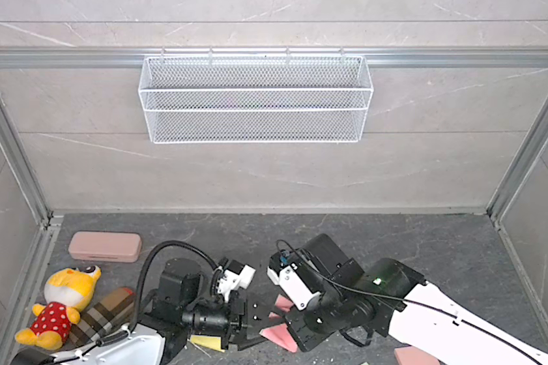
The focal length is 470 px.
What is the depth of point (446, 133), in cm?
109.7
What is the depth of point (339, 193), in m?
1.238
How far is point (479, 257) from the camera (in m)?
1.150
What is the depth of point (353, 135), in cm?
97.7
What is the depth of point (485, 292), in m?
1.086
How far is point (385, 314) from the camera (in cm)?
53.5
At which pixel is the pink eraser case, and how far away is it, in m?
(122, 247), 1.126 m
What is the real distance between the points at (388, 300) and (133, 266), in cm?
73.0
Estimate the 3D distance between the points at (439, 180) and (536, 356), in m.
0.806
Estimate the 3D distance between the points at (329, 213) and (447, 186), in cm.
30.7
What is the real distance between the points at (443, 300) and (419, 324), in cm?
4.3
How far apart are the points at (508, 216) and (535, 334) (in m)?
0.369
